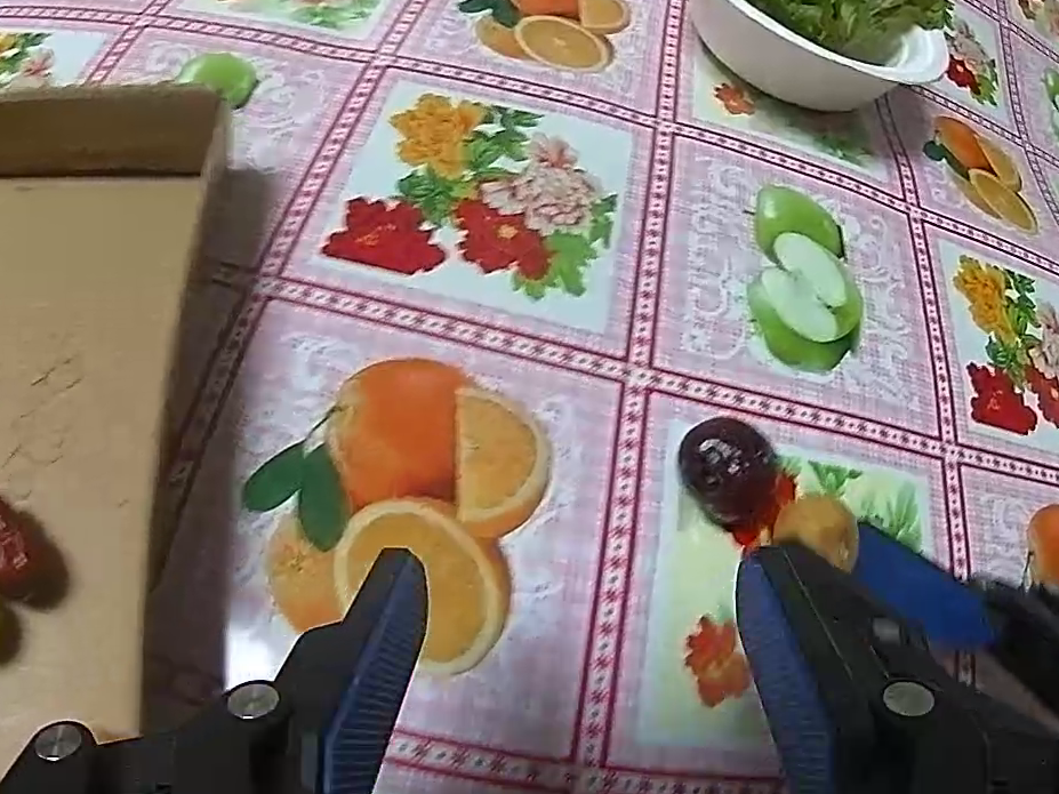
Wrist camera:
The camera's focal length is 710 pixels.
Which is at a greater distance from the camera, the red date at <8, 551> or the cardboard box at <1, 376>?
cardboard box
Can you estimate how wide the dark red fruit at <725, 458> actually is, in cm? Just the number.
2.6
